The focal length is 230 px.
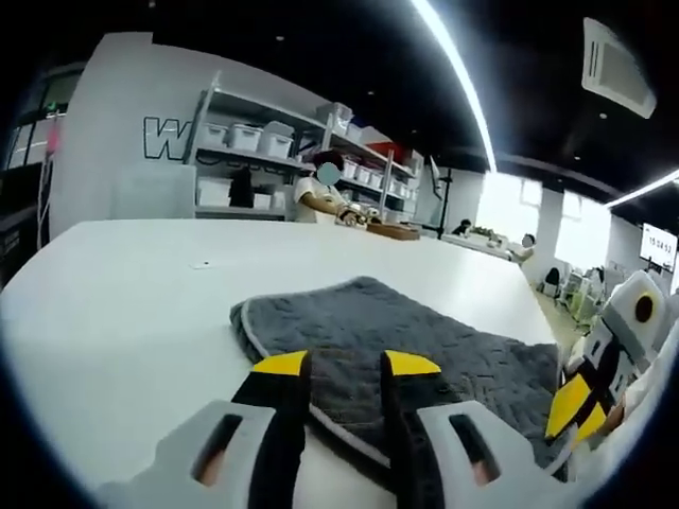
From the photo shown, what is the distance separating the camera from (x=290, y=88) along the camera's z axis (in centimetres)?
242.1

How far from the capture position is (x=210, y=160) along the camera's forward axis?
2.04 metres

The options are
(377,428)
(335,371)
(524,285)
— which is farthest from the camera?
(524,285)

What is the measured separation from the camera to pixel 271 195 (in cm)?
247.5

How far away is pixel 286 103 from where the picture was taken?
2482mm

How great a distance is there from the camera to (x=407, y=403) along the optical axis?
0.06 meters

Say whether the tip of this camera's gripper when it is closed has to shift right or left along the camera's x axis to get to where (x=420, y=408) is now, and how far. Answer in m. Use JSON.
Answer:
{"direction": "right", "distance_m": 0.028}

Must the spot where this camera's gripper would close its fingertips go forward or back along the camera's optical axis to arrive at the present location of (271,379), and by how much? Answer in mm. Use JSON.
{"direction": "back", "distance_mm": 44}

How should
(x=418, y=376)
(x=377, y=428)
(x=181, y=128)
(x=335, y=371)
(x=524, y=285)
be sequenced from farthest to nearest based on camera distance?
(x=181, y=128) > (x=524, y=285) > (x=335, y=371) > (x=377, y=428) > (x=418, y=376)

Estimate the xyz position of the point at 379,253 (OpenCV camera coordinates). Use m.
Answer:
(0.123, -0.004, 0.750)

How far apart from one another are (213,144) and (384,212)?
3.05m

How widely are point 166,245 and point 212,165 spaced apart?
87.02 inches

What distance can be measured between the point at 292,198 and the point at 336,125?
1451 mm

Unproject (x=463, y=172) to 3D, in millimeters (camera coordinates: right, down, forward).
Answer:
(2877, -1978, 4556)

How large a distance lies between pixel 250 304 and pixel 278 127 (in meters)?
2.29

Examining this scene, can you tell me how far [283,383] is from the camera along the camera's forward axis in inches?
3.06

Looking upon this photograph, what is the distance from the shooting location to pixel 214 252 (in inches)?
17.24

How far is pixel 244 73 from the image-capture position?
6.196 feet

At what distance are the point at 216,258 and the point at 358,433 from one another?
1.369 ft

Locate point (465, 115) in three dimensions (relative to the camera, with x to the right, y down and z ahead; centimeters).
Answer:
(190.4, -217.6, 260.3)

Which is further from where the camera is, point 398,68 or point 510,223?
point 510,223

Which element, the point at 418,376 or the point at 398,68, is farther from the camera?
the point at 398,68

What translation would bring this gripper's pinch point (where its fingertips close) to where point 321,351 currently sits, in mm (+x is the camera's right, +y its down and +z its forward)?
(-16, 35, 62)

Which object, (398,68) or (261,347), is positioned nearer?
(261,347)

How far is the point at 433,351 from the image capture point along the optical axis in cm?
19.6

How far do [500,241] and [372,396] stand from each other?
3686 millimetres

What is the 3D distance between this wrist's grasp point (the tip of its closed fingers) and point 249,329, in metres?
0.10
